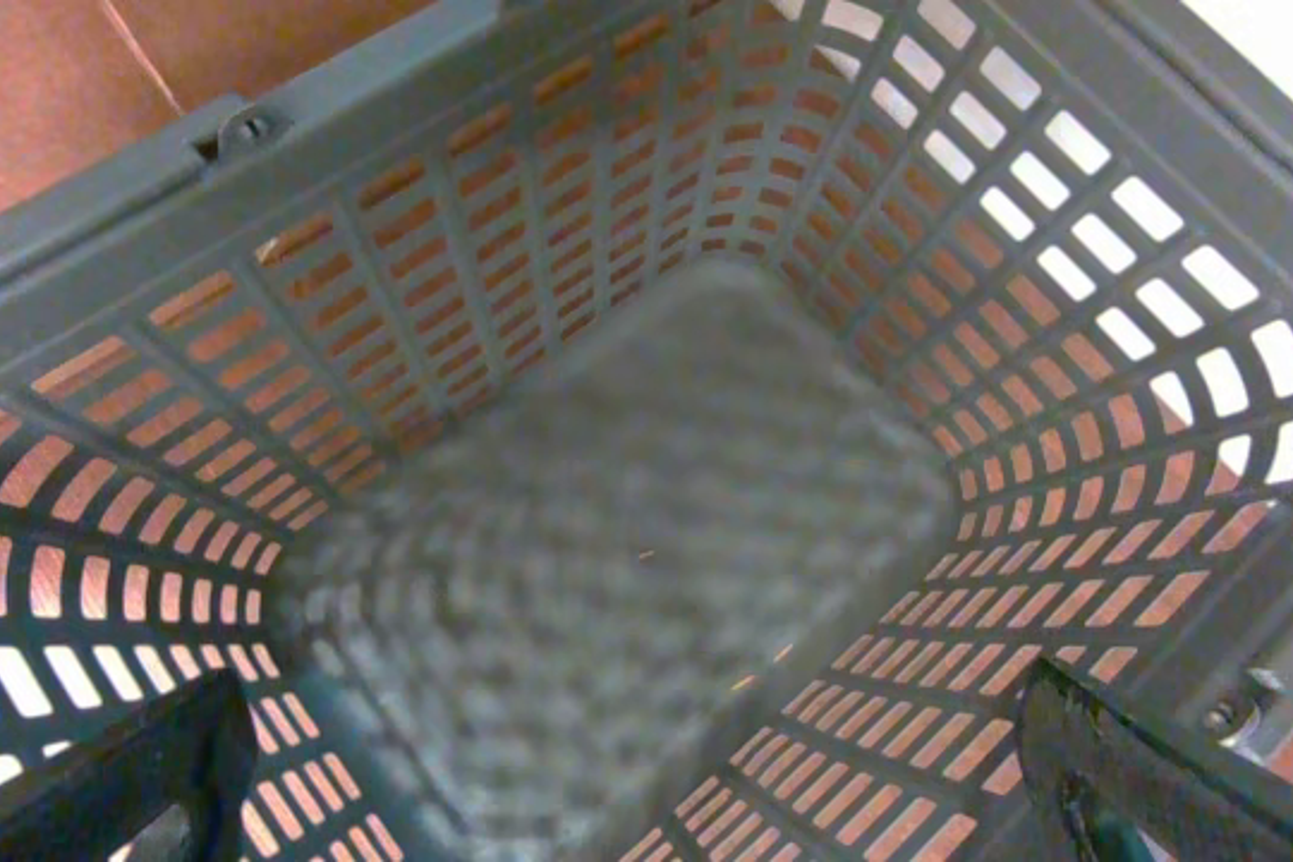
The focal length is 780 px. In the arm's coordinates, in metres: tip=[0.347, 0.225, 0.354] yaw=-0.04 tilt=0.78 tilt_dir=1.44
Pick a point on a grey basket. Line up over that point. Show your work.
Grey basket: pixel (1066, 235)
Spot straight below the gripper: (578, 696)
Offset right in the image ~ 0.183 m
Offset up in the image ~ 0.175 m
Image right, in the arm's axes = (cos(yaw), sin(yaw)) = (cos(-0.04), sin(-0.04)) = (0.999, -0.040)
Image up, in the arm's axes = (-sin(yaw), cos(yaw)) = (0.040, 0.999)
Move = offset right * image right + offset up * image up = 0.183 * (0.999, -0.040) + 0.175 * (0.040, 0.999) = (0.190, 0.168) m
New position = tip + move = (0.347, 0.225) + (0.190, 0.168) = (0.537, 0.393) m
Length of the move = sqrt(0.190**2 + 0.168**2) = 0.254 m
Already lined up (within 0.02 m)? 0.254 >= 0.02, so no
